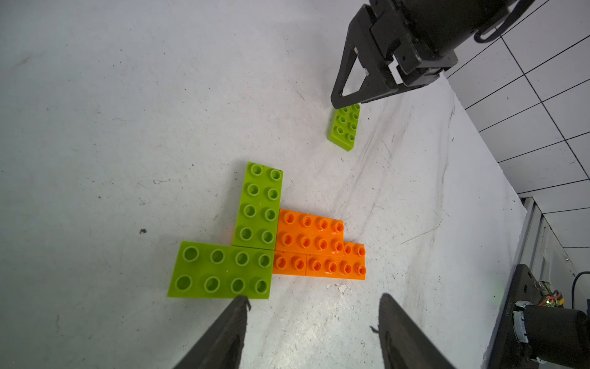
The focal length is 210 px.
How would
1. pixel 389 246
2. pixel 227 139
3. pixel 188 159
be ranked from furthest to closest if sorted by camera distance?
1. pixel 389 246
2. pixel 227 139
3. pixel 188 159

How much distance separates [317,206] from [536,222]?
51.4cm

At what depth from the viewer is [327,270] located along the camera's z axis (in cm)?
17.8

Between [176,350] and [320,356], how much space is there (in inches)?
4.18

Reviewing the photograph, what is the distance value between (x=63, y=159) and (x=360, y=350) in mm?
260

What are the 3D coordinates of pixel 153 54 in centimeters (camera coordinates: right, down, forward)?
(-12.8, -10.4, 17.6)

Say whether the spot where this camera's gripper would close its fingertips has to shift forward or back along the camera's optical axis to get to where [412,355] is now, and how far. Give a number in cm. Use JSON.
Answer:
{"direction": "back", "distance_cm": 3.2}

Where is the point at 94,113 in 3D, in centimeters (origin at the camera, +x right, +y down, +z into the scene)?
(-14.8, -4.8, 14.6)

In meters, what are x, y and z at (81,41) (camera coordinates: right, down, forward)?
(-0.167, -0.100, 0.155)

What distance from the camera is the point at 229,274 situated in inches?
5.45

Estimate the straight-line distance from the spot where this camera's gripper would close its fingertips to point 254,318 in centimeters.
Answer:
8.2

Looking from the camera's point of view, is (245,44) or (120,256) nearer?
(120,256)

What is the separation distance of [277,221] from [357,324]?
11.9 cm

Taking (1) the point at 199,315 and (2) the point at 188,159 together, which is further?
(2) the point at 188,159

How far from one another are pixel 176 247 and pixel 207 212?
0.100ft

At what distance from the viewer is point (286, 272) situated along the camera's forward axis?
0.542 ft

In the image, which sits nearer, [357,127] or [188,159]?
[188,159]

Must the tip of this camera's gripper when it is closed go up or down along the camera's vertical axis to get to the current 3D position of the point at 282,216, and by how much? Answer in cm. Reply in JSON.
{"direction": "up", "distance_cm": 2.7}

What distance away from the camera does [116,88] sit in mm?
156

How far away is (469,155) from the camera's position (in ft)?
1.278

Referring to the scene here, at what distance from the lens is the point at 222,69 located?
0.664 feet

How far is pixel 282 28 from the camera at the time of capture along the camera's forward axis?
25.7 cm

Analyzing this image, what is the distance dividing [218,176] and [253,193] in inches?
1.41

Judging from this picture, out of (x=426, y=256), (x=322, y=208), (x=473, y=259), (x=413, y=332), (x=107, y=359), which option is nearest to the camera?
(x=413, y=332)

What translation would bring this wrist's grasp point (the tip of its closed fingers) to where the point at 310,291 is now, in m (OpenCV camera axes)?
(0.006, 0.036, 0.083)

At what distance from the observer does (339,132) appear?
23.1cm

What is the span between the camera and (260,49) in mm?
231
